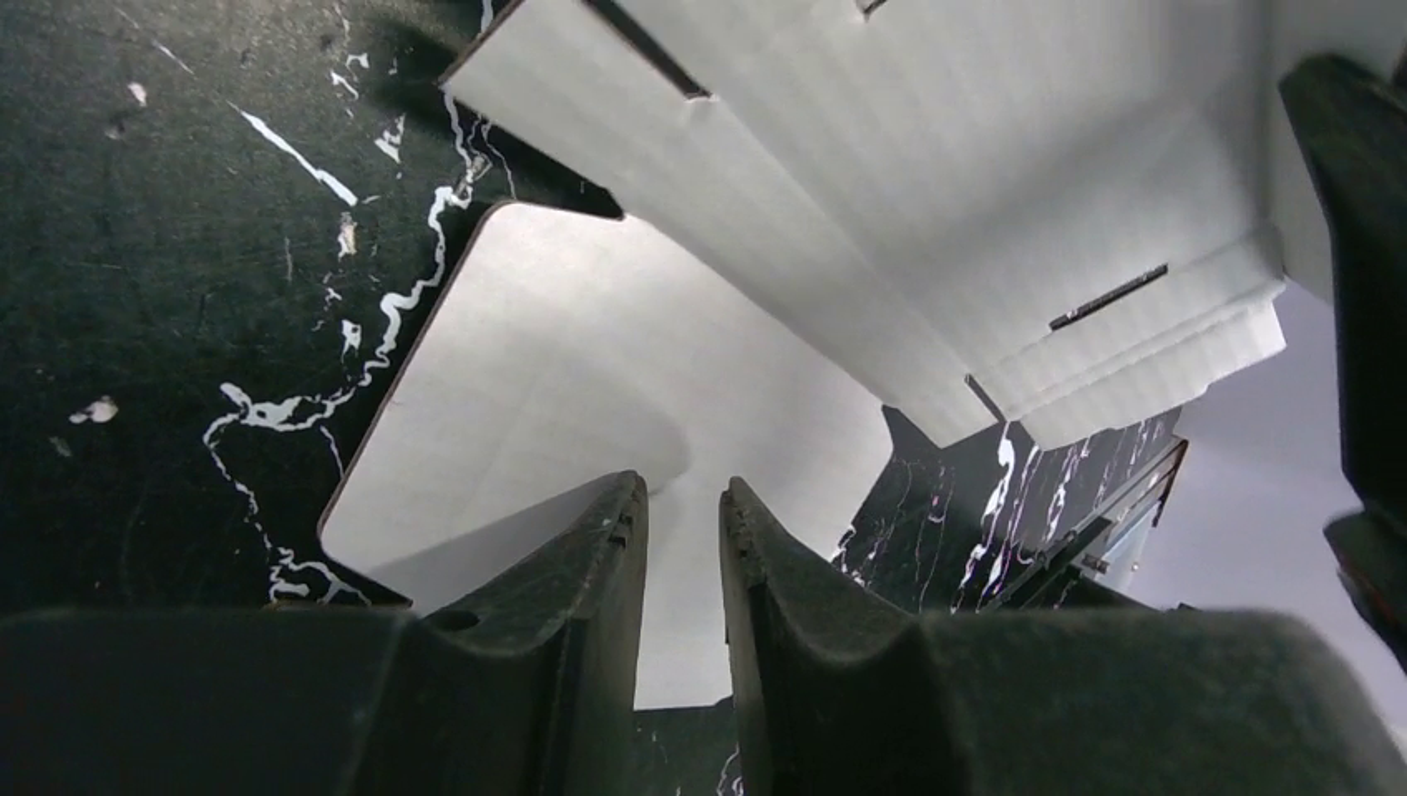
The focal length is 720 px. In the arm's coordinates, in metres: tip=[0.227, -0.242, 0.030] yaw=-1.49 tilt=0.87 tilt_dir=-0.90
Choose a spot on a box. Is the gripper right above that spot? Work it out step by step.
Box: pixel (929, 183)
Going straight down, the gripper lands at: (641, 469)
Offset right in the picture ≈ 0.042 m
Offset up in the picture ≈ 0.061 m
Picture right, in the arm's axes = (cos(yaw), sin(yaw)) = (cos(-1.49), sin(-1.49)) = (0.081, -0.997)
Picture up, in the arm's axes = (-sin(yaw), cos(yaw)) = (0.997, 0.081)
Move = offset right × picture right + offset up × picture up = 0.042 × (0.081, -0.997) + 0.061 × (0.997, 0.081) = (0.064, -0.037) m
Target = tip + move = (0.227, -0.242) + (0.064, -0.037) = (0.291, -0.279) m
Length of the move = √(0.064² + (-0.037)²) = 0.074 m
Lined up (within 0.02 m)? 0.074 ≥ 0.02, so no
